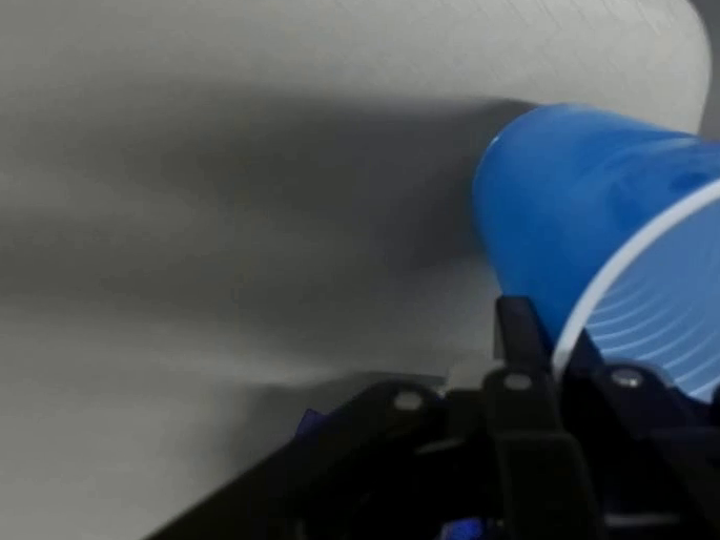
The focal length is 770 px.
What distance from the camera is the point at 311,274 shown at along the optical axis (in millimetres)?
280

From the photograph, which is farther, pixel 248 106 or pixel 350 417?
pixel 248 106

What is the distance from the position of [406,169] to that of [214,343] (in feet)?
0.31

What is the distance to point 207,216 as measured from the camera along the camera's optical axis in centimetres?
26.7

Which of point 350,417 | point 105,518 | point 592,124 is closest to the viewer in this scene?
point 350,417

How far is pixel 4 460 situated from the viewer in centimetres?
29.7

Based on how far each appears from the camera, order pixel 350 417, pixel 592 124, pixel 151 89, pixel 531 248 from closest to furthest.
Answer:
pixel 350 417
pixel 531 248
pixel 592 124
pixel 151 89

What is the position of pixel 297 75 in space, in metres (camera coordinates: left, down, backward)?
(0.020, -0.064, -0.251)

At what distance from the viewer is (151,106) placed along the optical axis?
0.25 m

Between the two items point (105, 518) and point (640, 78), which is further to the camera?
point (105, 518)

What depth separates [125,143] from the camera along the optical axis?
25.4cm

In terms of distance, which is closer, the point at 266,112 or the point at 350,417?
the point at 350,417

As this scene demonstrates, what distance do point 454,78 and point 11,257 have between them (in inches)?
6.37

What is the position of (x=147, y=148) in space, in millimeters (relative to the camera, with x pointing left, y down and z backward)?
(70, -40, -255)

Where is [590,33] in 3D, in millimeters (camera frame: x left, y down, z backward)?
(-78, -80, -255)

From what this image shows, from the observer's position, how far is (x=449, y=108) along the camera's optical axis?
10.26 inches

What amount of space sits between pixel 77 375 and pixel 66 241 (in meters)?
0.05

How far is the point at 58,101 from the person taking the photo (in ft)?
0.81

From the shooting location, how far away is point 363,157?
0.867 feet

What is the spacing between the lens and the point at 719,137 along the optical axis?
269mm

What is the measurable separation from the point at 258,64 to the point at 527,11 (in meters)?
0.09

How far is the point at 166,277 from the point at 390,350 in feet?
0.29

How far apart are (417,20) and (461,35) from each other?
1.6cm
